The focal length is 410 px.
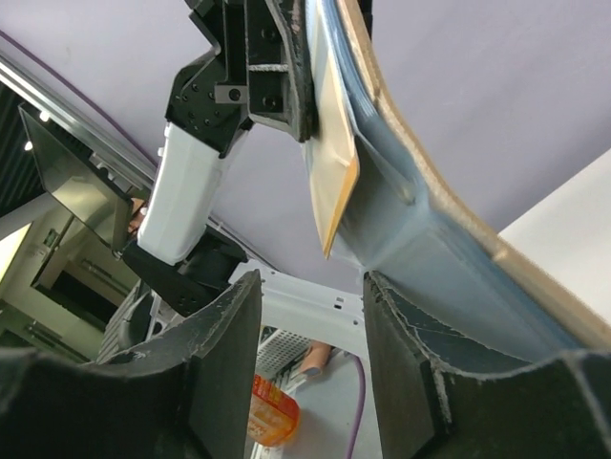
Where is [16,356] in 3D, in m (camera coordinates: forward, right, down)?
(0.035, -0.024, 0.011)

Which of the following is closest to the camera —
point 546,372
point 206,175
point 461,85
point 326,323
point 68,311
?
point 546,372

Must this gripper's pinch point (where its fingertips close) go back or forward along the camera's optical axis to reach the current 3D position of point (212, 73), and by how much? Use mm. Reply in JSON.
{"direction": "forward", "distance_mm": 140}

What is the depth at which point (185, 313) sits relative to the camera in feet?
1.57

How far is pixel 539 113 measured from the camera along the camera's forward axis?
614 mm

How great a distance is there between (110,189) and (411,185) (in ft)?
2.02

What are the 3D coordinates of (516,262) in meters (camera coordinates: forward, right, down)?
(0.083, 0.043, 0.007)

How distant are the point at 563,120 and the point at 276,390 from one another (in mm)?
678

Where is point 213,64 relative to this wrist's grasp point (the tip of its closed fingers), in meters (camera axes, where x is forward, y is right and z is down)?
(0.136, -0.066, -0.131)

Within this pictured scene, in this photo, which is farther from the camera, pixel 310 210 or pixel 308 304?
pixel 310 210

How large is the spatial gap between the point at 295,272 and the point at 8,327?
16.251ft

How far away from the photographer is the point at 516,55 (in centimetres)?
58.2

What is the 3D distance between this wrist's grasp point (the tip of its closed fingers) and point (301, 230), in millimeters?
634

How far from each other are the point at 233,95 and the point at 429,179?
15.8cm

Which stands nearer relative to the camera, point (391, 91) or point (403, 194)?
point (403, 194)

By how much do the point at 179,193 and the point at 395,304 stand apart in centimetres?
32.6

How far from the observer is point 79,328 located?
4.68 meters

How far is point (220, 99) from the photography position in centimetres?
21.9

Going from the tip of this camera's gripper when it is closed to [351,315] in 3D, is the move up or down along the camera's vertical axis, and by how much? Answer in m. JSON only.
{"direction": "down", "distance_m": 0.077}

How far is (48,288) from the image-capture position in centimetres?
461.0

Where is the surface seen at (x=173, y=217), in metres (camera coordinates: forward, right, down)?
(0.416, -0.132, -0.012)

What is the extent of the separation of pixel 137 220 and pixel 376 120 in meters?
0.67

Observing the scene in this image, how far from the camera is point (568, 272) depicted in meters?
0.50

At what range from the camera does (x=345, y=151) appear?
0.11 m

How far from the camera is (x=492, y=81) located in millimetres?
604

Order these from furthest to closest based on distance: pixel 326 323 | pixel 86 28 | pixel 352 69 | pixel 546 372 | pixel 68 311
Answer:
1. pixel 68 311
2. pixel 86 28
3. pixel 326 323
4. pixel 352 69
5. pixel 546 372

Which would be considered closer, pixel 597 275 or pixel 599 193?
pixel 597 275
